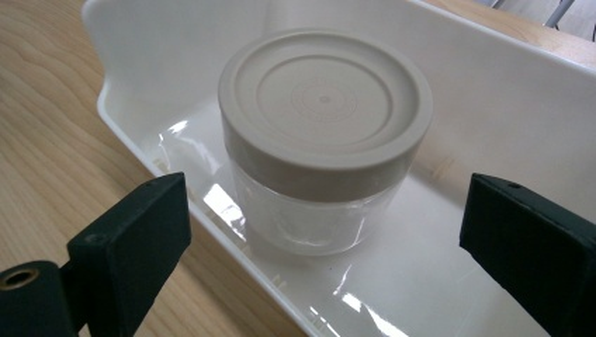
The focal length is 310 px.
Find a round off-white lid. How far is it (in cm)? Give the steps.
Pixel: (325, 100)
Edge pixels: (222, 115), (430, 115)
Size in pixels = 430 − 222 = 208 px
Actual size ≈ 7.1 cm
Distance = focal length × actual size / size in pixels = 310 × 7.1 / 208 = 10.6 cm
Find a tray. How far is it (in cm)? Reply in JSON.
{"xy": [404, 287], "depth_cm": 15.6}
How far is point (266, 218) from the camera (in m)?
0.14
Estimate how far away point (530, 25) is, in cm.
32.4
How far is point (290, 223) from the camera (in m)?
0.13
